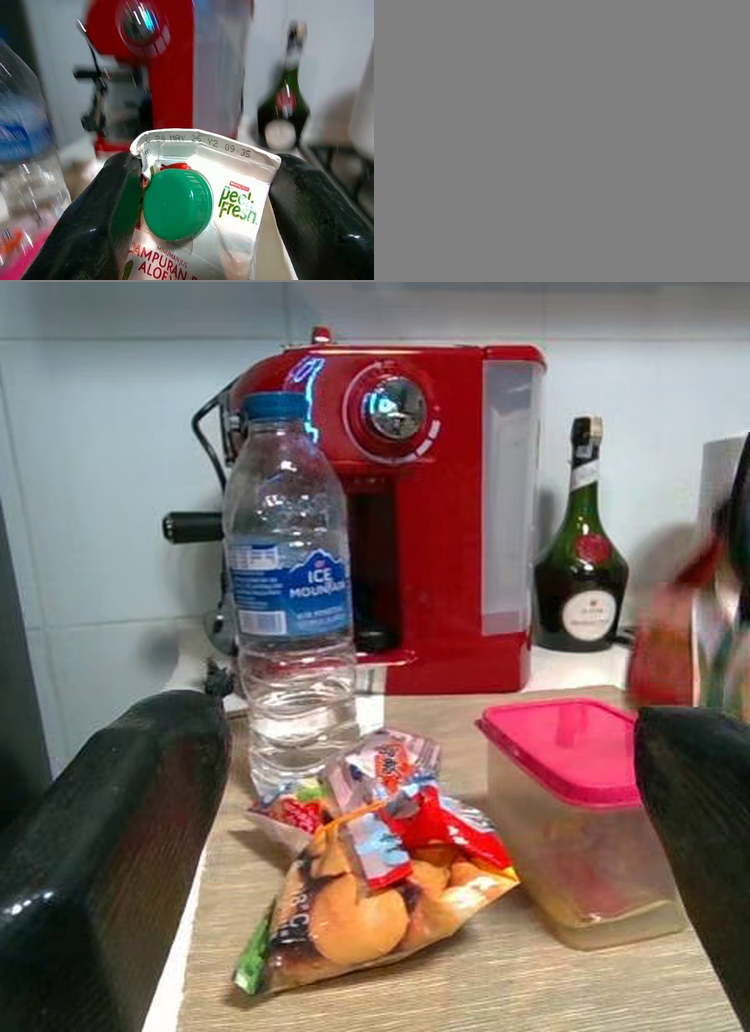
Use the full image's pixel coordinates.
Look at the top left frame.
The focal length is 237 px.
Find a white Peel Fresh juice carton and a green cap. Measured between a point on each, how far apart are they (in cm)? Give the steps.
White Peel Fresh juice carton: at (236, 204), depth ≈ 9.0 cm
Green cap: at (176, 204), depth ≈ 8.2 cm
Offset in the image plane ≈ 2.3 cm
Depth offset = 9.0 - 8.2 = 0.8 cm
Total distance = sqrt(offset in the image plane^2 + depth offset^2) = sqrt(2.3^2 + 0.8^2) = 2.4 cm
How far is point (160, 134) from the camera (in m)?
0.100
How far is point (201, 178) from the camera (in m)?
0.088
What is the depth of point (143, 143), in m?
0.097
